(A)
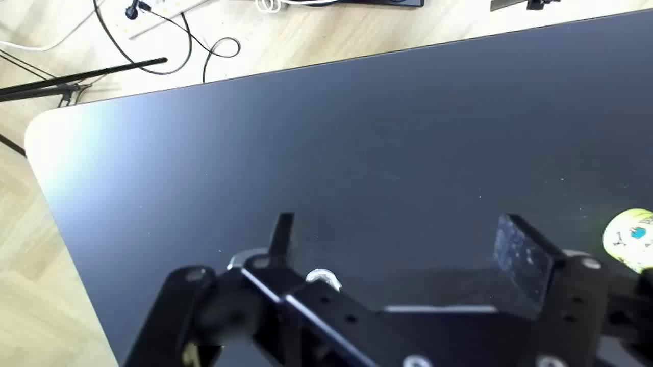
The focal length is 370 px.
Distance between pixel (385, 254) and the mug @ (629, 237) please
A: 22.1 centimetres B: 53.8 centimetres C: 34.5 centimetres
C
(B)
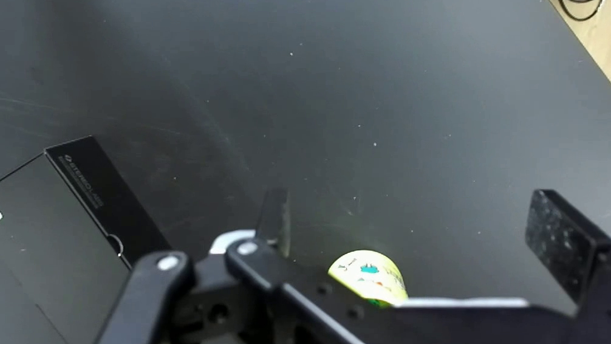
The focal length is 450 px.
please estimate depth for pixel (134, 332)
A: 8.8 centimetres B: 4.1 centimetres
A
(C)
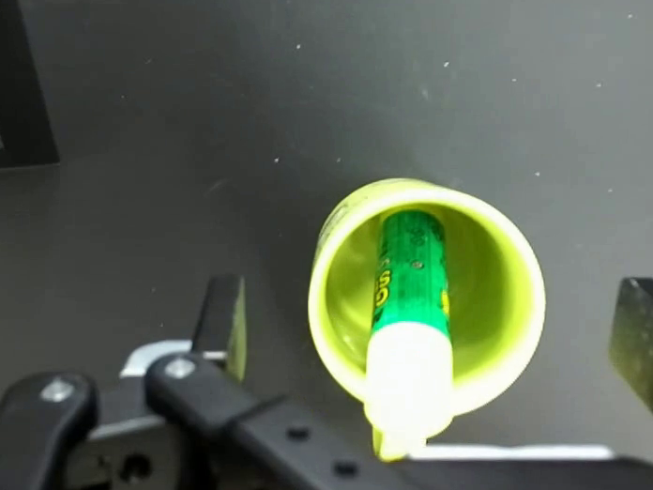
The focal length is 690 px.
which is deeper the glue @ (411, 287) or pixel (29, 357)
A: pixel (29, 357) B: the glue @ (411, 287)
A
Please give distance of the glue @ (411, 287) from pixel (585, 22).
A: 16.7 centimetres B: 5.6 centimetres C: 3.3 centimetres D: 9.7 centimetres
A
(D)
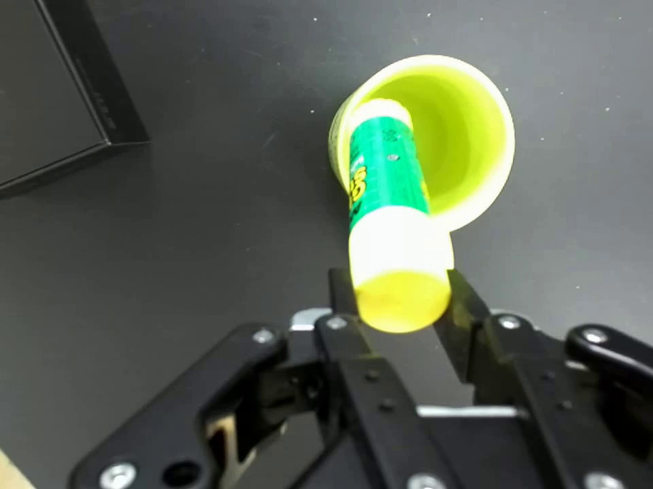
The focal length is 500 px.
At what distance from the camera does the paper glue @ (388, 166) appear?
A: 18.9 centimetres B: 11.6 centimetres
A
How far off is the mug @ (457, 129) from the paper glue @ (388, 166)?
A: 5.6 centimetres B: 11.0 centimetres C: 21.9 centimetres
B
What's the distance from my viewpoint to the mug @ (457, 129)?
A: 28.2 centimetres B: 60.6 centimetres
A
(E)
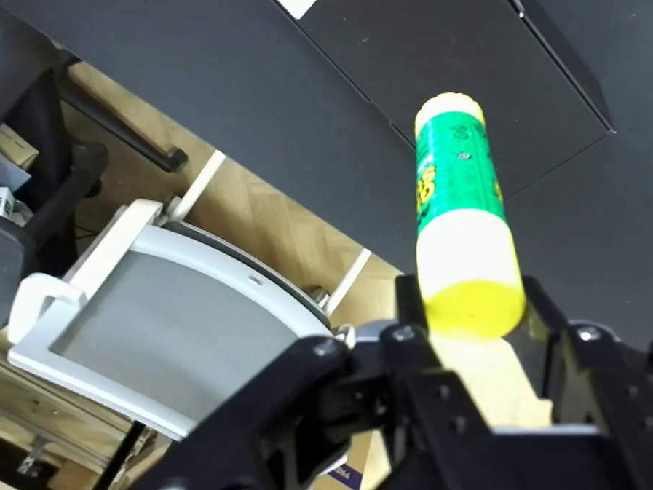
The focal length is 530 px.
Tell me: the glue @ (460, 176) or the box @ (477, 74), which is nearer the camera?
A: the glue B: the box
A
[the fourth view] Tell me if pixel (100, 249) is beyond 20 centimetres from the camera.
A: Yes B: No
A
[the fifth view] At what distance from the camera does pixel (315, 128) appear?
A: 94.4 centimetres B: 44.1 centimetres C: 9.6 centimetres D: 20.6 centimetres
B
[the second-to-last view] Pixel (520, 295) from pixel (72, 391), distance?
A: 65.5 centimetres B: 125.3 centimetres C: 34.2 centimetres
C
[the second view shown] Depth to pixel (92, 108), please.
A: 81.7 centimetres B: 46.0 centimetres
B
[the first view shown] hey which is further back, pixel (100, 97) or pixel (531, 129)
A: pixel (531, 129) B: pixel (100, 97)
B
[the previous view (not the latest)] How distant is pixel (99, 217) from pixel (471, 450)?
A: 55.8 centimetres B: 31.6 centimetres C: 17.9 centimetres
B
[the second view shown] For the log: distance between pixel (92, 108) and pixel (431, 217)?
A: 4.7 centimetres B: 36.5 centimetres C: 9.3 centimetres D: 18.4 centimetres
B
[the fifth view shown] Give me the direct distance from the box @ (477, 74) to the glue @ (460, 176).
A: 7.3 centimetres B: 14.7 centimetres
B
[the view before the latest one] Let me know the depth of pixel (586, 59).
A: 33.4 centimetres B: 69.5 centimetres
A
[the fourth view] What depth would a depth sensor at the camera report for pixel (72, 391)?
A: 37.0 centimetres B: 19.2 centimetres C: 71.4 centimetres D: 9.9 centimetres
A
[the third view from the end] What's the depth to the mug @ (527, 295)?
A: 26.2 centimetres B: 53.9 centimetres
A
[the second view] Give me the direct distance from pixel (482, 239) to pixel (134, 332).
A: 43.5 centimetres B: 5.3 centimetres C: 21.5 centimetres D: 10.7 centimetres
A
